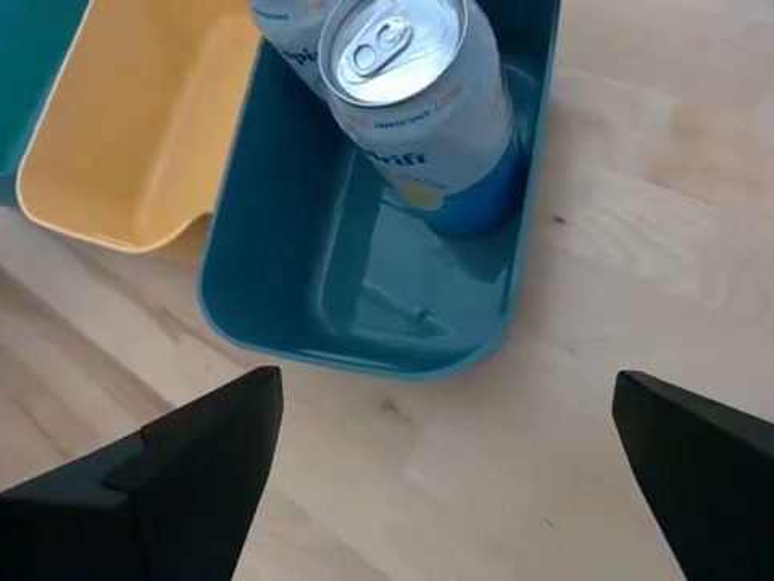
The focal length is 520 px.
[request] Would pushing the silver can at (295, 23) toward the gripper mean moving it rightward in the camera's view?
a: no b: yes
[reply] b: yes
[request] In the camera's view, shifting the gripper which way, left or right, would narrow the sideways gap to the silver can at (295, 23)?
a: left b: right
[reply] a: left
